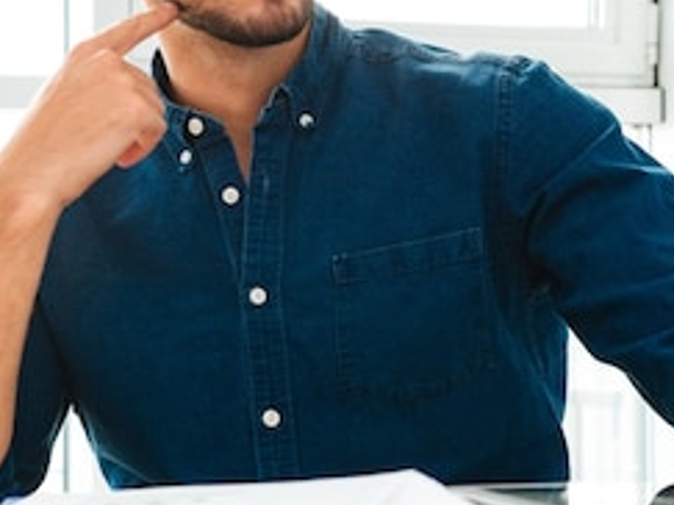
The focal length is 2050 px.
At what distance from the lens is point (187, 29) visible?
1.91 metres

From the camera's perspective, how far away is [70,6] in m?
2.99

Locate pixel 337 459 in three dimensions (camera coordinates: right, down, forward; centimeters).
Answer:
(0, 17, 165)

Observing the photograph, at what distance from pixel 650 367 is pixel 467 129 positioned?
1.06ft

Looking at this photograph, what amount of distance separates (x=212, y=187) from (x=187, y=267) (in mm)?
79

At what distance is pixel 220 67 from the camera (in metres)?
1.88

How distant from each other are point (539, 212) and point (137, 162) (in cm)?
34

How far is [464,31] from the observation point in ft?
10.4

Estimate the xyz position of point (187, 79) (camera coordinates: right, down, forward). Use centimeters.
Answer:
(-14, -16, 191)

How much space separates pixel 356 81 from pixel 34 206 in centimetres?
34

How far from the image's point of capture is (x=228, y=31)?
6.02 feet

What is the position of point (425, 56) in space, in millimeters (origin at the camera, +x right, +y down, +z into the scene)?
(81, -178, 1857)

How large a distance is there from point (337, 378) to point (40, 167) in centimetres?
29

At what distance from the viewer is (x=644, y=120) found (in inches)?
131

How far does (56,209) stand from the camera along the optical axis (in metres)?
1.61

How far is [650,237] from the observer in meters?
1.62

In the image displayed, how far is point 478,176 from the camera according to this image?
5.72ft

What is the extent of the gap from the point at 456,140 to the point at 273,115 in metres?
0.16
